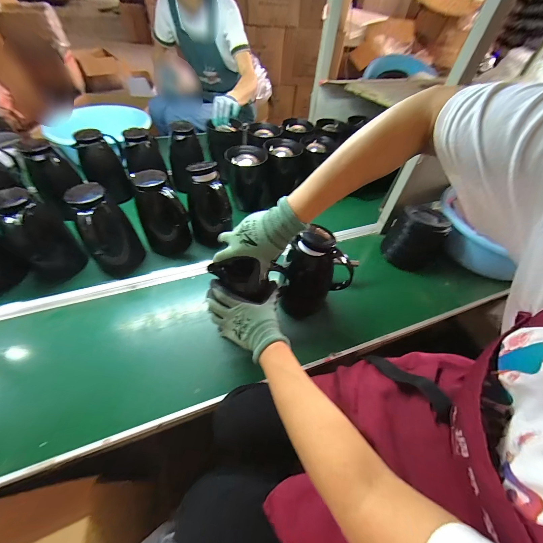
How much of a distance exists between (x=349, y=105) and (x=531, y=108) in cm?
101.0

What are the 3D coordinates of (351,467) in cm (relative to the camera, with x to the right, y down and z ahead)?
(7.7, 18.9, 24.1)

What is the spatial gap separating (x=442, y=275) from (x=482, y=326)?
21.2 centimetres

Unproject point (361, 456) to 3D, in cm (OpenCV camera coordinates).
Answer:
(9.2, 18.8, 25.4)

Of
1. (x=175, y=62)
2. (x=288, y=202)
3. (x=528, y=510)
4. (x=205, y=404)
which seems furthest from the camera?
(x=175, y=62)

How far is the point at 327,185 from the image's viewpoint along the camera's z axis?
0.34m

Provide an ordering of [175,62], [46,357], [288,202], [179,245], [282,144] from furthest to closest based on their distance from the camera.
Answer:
1. [175,62]
2. [282,144]
3. [179,245]
4. [46,357]
5. [288,202]

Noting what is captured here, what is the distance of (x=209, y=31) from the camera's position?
3.517ft

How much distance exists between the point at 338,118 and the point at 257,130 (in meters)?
0.40

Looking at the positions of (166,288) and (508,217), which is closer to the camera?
(508,217)

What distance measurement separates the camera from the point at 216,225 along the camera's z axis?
77.0 cm

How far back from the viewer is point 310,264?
60.1cm

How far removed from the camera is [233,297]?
45.8 centimetres

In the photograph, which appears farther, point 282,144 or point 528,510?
point 282,144

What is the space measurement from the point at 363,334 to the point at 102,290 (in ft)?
2.21

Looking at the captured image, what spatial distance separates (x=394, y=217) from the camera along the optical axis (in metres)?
0.82

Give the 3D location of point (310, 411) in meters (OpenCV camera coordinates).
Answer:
(0.046, 0.166, 0.297)

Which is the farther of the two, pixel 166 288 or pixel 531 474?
pixel 166 288

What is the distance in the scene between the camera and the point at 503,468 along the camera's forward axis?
205 millimetres

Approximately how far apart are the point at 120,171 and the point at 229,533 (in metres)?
1.01

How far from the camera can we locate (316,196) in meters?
0.35

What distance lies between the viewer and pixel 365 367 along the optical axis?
52.9cm

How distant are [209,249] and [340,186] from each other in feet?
1.74
